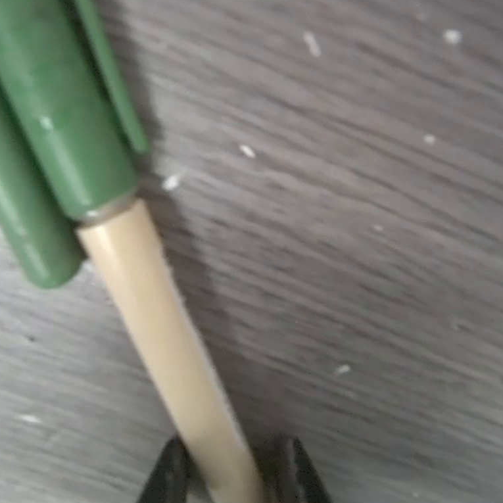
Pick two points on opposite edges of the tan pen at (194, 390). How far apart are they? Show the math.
Physical size ≈ 1.1 cm
Endpoints: (164, 405), (220, 379)
Size in pixels = √((220 - 164)² + (405 - 379)²) = 62 px
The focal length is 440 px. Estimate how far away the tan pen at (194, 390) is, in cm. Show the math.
Distance = focal length × physical size / size in pixels = 440 × 1.1 / 62 = 7.8 cm
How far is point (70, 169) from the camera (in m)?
0.070
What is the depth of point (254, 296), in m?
0.086
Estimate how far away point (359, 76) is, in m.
0.075
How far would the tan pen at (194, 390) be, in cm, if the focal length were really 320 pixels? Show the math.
Distance = focal length × physical size / size in pixels = 320 × 1.1 / 62 = 5.7 cm
